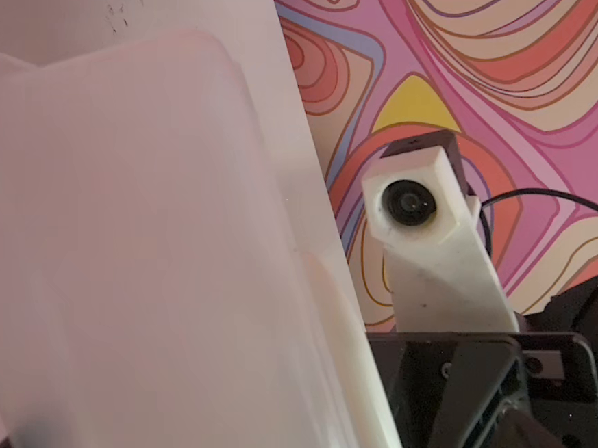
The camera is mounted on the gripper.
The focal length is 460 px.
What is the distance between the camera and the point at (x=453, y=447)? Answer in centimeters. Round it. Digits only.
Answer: 14
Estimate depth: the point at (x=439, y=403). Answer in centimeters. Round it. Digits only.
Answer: 18
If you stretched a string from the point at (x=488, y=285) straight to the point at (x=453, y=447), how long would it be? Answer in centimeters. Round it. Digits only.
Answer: 7
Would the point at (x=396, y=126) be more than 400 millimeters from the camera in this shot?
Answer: yes
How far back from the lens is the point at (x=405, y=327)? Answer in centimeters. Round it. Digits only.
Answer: 22
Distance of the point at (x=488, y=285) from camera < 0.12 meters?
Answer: no
